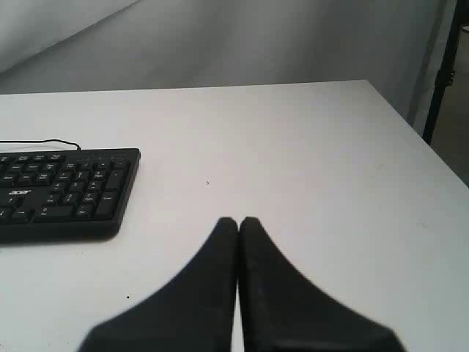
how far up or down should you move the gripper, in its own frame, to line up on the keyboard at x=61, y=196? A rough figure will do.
Move 9 cm down.
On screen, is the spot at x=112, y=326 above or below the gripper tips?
The spot at x=112, y=326 appears below the gripper tips in the picture.
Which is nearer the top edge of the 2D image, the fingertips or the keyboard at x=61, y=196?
The keyboard at x=61, y=196 is nearer the top of the 2D image than the fingertips.
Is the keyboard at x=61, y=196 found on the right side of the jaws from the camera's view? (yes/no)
no
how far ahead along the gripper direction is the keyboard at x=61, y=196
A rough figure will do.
Roughly 25 cm ahead of the tips.
